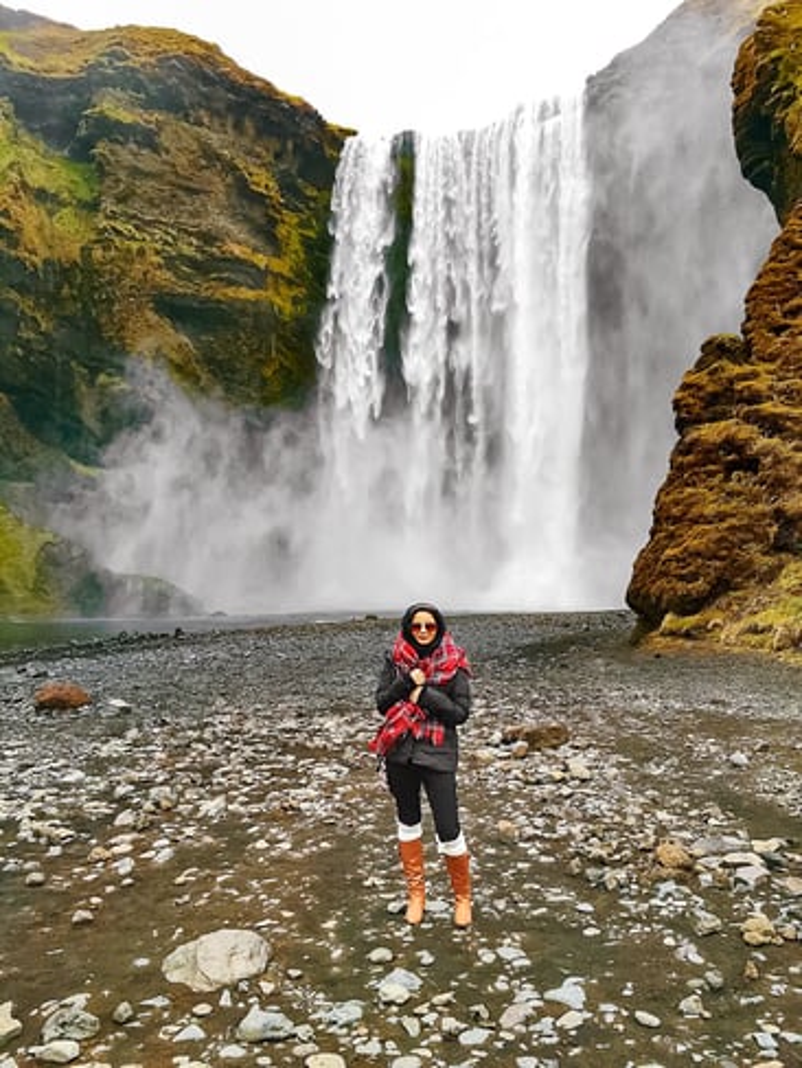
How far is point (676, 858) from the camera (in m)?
6.496
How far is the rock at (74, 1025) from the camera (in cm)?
441.0
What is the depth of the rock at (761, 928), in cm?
526.6
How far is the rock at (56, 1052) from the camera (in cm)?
419.1
